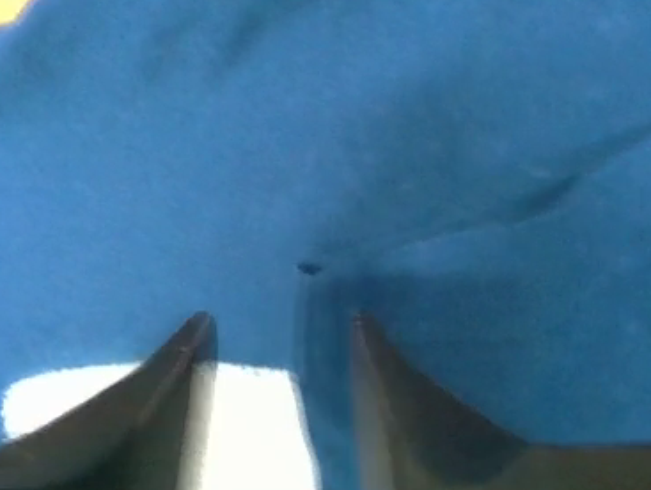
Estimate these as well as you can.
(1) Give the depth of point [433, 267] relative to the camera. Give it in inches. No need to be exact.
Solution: 6 inches
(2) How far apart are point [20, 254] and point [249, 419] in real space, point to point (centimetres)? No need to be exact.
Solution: 9 centimetres
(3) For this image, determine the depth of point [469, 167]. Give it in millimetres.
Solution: 157 millimetres
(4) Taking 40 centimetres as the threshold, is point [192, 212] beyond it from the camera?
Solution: No
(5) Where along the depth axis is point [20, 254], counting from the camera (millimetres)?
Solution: 220 millimetres
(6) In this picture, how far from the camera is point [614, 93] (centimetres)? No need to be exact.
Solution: 14 centimetres
